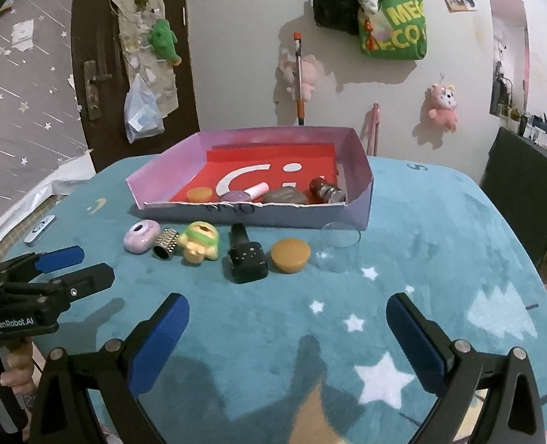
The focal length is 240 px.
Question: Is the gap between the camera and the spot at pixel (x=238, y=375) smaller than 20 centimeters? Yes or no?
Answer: Yes.

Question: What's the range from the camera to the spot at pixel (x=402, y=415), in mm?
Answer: 100 millimeters.

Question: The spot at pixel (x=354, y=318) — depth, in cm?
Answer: 17 centimeters.

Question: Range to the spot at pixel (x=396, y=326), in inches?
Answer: 4 inches.

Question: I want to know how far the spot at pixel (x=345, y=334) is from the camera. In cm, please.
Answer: 16 centimeters.

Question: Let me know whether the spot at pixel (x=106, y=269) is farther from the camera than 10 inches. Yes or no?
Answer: No.

